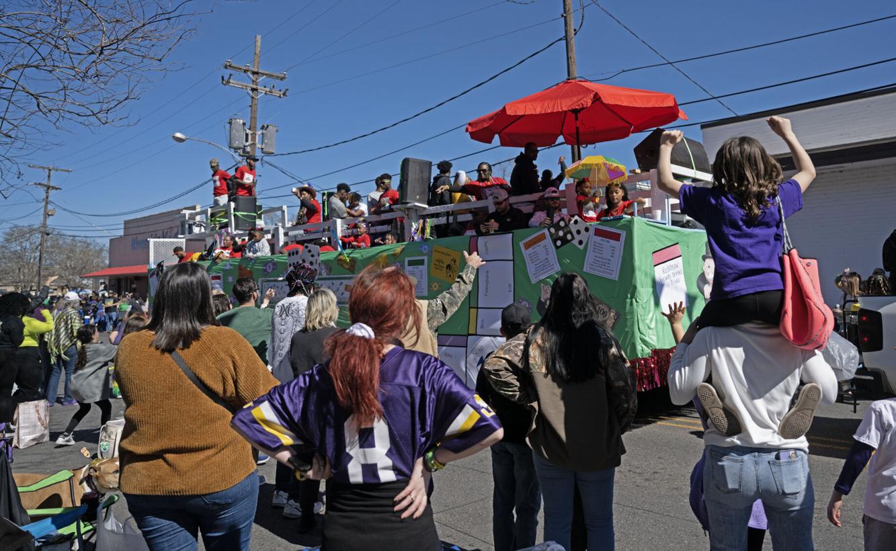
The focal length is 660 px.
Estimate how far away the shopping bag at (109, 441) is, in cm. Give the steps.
Endpoints: (114, 419), (106, 459)
Physical span ≈ 29.1 cm
Span in pixels = √((114 − 106)² + (459 − 419)²) = 41 px
Depth = focal length × physical span / span in pixels = 660 × 29.1 / 41 = 468.4 cm
